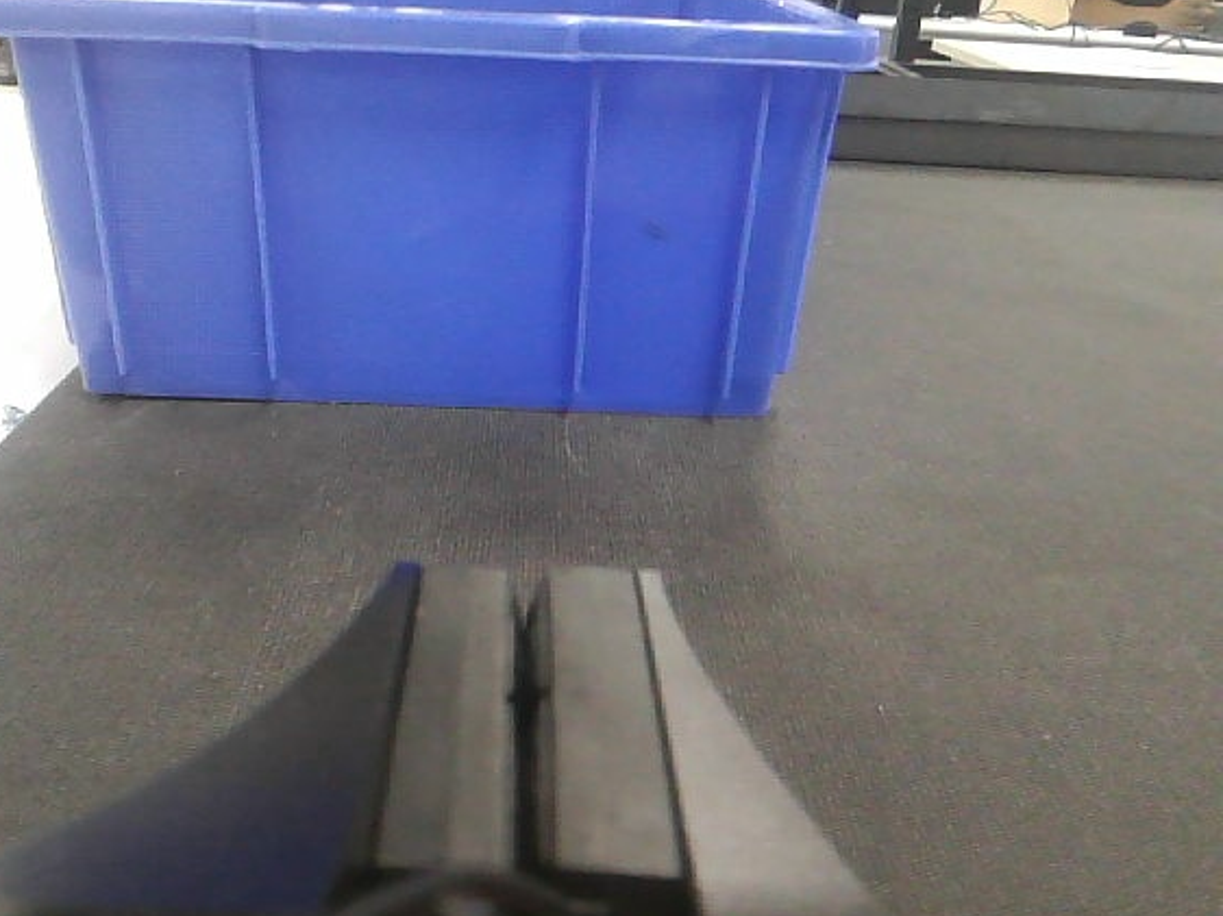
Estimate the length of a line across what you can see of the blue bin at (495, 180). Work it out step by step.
Physical size ≈ 32.2 cm
Opposite edges: (36, 165), (821, 192)
Apparent size = √((821 - 36)² + (192 - 165)²) = 785 px
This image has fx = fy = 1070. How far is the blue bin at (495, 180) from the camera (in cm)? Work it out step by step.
Distance from the camera = focal length · physical size / apparent size = 1070 · 32.2 / 785 = 43.9 cm
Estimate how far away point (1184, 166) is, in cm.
100.7
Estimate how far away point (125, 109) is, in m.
0.427
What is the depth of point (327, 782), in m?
0.081
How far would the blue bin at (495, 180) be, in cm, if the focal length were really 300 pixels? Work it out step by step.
Distance from the camera = focal length · physical size / apparent size = 300 · 32.2 / 785 = 12.3 cm
